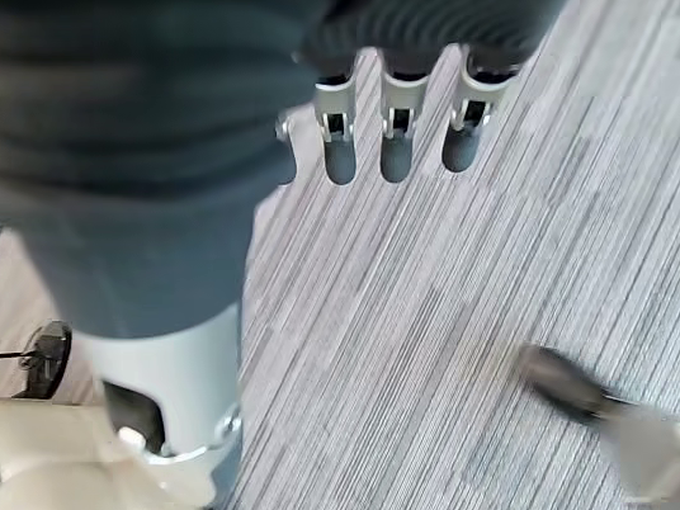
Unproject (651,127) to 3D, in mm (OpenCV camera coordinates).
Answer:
(445, -183, 601)

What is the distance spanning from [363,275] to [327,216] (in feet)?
0.59

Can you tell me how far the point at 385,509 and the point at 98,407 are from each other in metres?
0.68

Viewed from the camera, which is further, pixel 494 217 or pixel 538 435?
pixel 494 217

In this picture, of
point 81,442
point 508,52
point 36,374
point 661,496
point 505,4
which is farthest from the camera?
point 36,374

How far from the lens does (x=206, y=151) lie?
1.91 inches

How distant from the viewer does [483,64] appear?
105 mm

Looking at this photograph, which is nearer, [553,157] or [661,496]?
[661,496]

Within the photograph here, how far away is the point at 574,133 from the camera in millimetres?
656

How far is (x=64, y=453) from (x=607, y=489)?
0.87 meters

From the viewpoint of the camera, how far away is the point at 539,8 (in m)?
0.07

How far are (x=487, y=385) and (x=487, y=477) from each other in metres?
0.13

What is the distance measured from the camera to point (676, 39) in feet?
2.01

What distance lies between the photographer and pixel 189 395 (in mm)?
77

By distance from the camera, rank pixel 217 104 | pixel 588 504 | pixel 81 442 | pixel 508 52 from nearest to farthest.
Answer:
pixel 217 104 < pixel 508 52 < pixel 588 504 < pixel 81 442

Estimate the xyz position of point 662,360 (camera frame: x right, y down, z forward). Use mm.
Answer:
(398, 131, 517)

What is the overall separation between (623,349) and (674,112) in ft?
1.12

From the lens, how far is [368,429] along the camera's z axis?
2.271ft

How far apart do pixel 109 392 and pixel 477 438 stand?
0.63 meters

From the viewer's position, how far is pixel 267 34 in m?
0.05

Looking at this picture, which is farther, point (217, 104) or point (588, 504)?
point (588, 504)

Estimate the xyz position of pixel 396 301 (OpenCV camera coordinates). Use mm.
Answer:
(103, 85, 740)

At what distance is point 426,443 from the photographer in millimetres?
637
